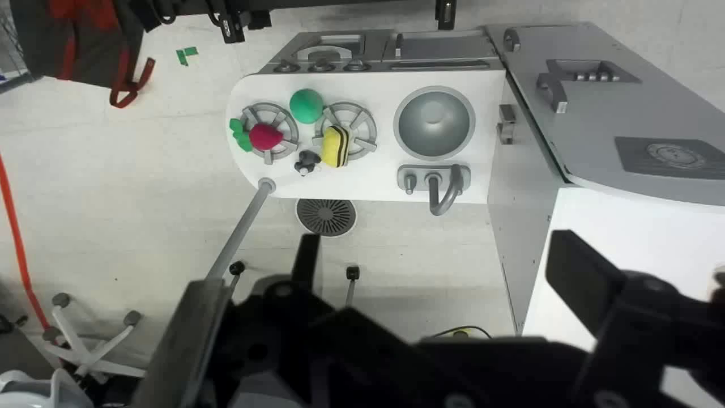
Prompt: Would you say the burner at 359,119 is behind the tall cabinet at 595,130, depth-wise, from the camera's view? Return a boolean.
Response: True

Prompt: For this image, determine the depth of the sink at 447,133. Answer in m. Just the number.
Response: 0.85

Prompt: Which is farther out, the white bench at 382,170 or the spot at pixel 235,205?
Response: spot at pixel 235,205

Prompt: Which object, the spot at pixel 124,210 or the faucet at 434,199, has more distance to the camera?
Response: spot at pixel 124,210

